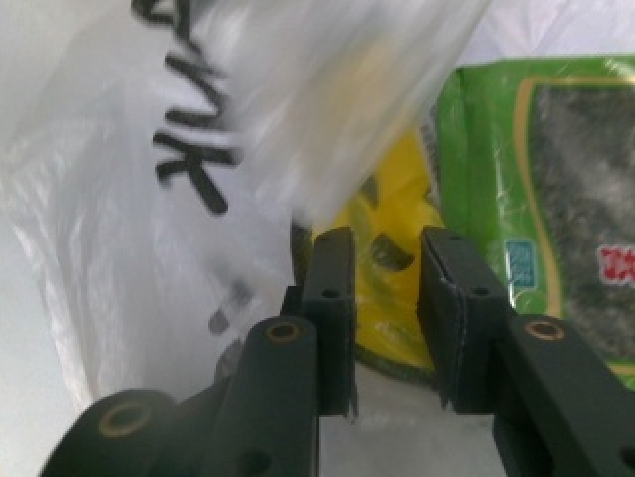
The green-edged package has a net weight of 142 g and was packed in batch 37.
The spot at pixel (110, 159) vs the spot at pixel (606, 235): is the first one farther from the camera?
yep

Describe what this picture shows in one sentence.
A black two-fingered gripper reaches toward a yellow item next to a green-edged package, with a whitish translucent bag with black lettering around them.

Please tell me the depth of the spot at pixel (108, 169) as seen from the camera. (in m)
0.161

Figure out whether the point at (387, 213) or the spot at pixel (92, 328) is nearer the camera.
point at (387, 213)

The green seaweed packet at (624, 209) or the spot at pixel (296, 442): which one is farther away from the camera?
green seaweed packet at (624, 209)

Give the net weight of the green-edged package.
142 g

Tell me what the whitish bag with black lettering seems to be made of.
Thin translucent plastic

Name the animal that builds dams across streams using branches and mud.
The beaver

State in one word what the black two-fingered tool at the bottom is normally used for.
Gripping

